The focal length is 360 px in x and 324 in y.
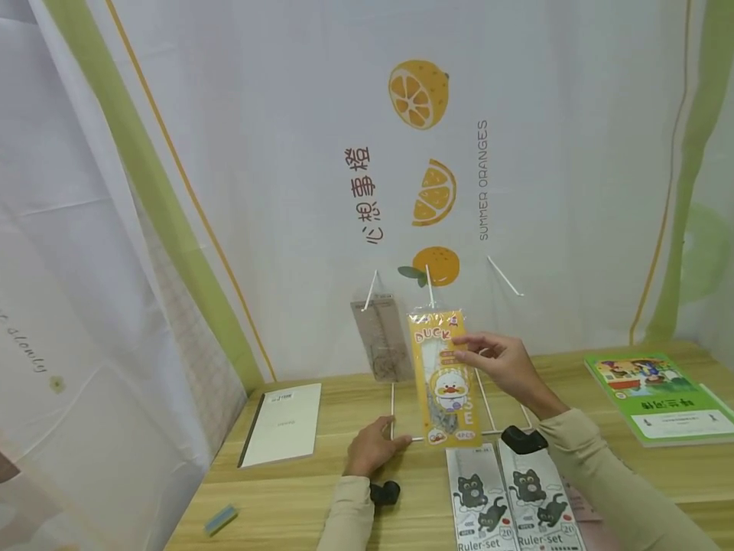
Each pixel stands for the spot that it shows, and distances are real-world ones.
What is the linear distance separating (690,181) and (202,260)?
860mm

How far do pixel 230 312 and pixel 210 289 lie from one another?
2.65 inches

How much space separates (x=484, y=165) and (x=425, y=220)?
0.148 m

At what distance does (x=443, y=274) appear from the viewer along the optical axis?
2.404ft

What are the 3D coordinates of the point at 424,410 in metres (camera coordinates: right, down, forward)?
(0.084, 0.218, 0.513)

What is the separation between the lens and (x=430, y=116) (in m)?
0.571

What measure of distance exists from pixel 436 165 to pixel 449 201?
0.075 m

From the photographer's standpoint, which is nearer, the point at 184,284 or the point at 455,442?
the point at 455,442

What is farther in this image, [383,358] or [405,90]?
[383,358]

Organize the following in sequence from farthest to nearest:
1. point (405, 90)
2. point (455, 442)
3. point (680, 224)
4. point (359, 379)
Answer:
point (359, 379) → point (680, 224) → point (405, 90) → point (455, 442)

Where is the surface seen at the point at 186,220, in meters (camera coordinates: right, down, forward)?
(-0.296, -0.100, 0.607)

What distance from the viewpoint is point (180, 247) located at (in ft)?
2.044

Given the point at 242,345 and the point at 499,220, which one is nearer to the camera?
the point at 499,220

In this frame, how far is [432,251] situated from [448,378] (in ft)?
0.979

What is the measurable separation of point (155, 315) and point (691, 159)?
936mm

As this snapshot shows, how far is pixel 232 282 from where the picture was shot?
0.697m

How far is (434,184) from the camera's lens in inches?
24.82

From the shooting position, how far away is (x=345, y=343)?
859mm

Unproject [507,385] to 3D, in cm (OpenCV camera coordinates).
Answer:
(18.0, 15.8, 44.8)

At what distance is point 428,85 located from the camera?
551 millimetres

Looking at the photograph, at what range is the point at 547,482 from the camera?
1.686 feet

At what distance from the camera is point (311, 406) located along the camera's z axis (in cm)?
77.4

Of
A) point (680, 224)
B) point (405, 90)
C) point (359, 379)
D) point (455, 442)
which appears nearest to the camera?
point (455, 442)
